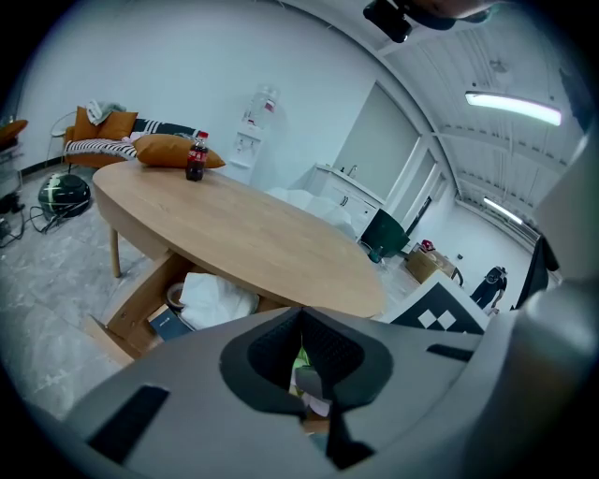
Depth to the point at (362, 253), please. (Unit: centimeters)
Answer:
The camera is 49.5 centimeters from the point at (362, 253).
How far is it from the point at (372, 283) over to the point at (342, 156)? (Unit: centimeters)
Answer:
My estimate is 203.5 centimeters.
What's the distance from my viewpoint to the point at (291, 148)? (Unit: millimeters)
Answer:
Around 1549 millimeters.
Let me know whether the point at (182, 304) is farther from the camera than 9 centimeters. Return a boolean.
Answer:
True
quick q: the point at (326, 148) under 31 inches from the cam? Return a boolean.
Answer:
False
